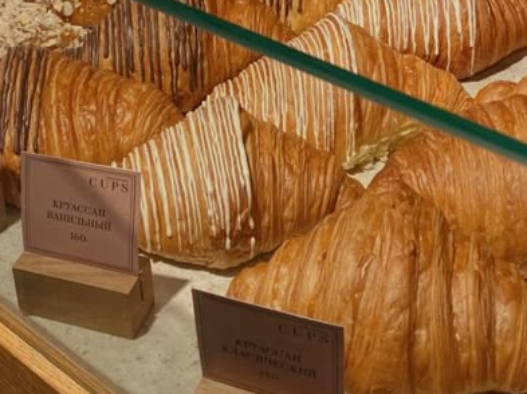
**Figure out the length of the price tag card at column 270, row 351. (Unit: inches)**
2.8 inches.

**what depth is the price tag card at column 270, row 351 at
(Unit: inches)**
25.8 inches.

